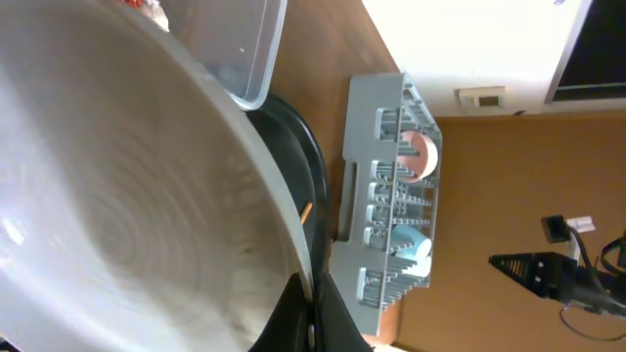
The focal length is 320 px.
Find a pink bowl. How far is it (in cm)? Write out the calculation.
Location: (421, 155)
Endpoints: (417, 132), (417, 181)
Apparent size = 181 - 132 = 49 px
Real size ≈ 11.4 cm
Distance = focal length · real size / apparent size = 320 · 11.4 / 49 = 74.4 cm
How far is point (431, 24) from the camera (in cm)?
69.5
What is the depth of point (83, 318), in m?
0.135
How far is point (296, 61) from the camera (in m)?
0.442
